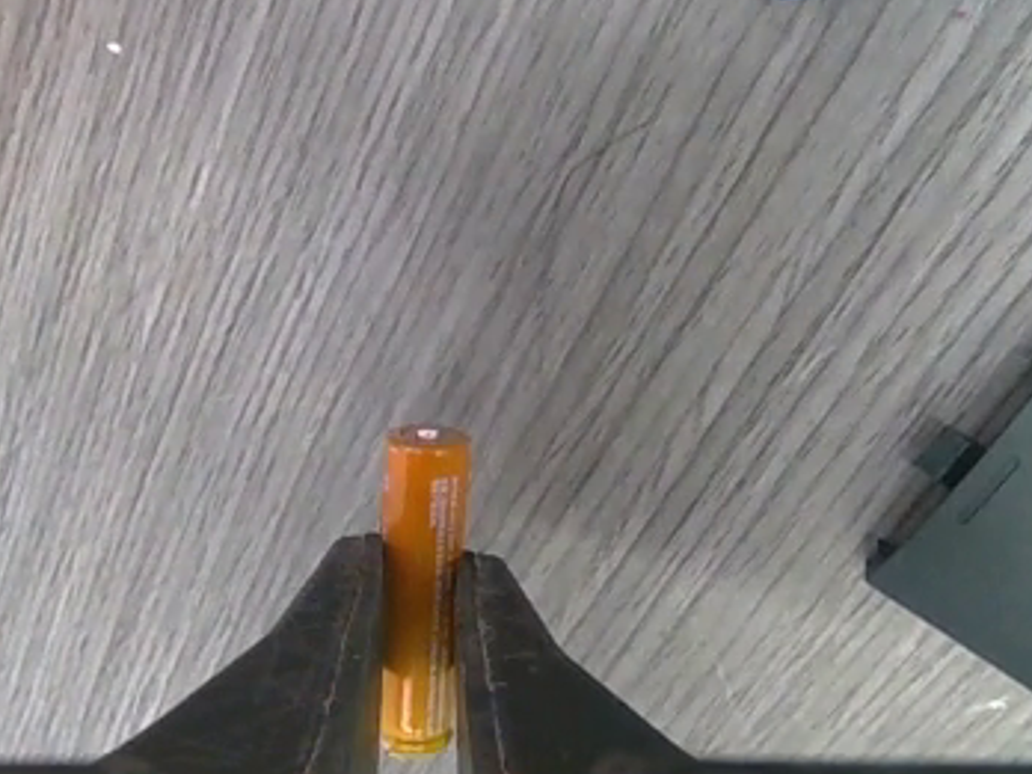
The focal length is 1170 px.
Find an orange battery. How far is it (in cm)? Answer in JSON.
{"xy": [425, 458], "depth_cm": 13.9}
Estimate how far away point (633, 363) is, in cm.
14.7
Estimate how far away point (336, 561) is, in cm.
14.1
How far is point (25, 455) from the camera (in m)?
0.195
